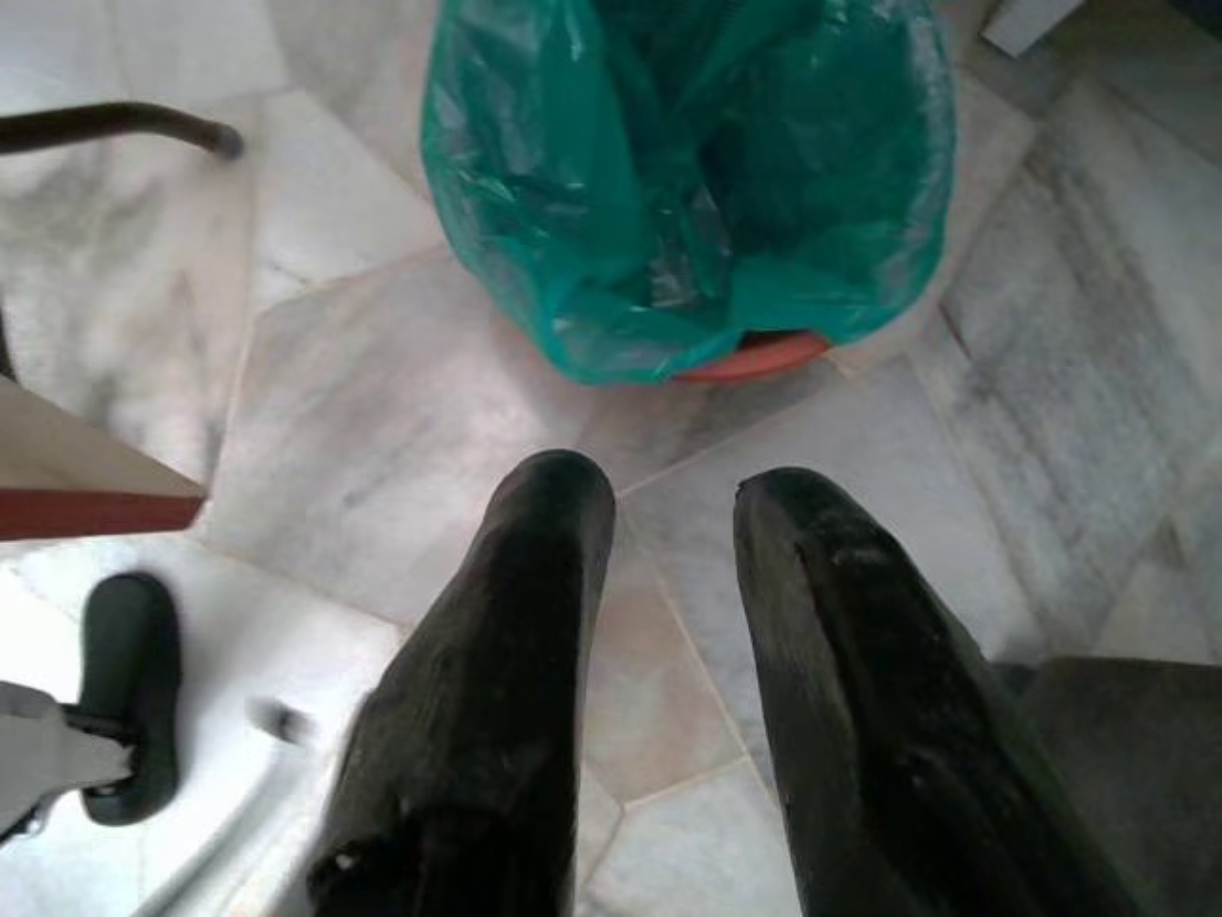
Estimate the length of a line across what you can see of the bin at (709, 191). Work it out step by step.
True size ≈ 26.9 cm
Edges: (430, 191), (951, 191)
Apparent size = 951 − 430 = 521 px
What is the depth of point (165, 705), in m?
0.611
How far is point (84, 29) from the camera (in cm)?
63.1
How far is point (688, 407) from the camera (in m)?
0.654
